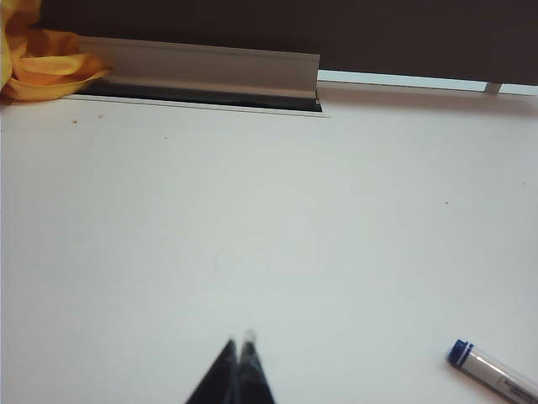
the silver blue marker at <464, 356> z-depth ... 23.0 cm
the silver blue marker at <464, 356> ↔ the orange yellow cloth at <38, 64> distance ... 58.2 cm
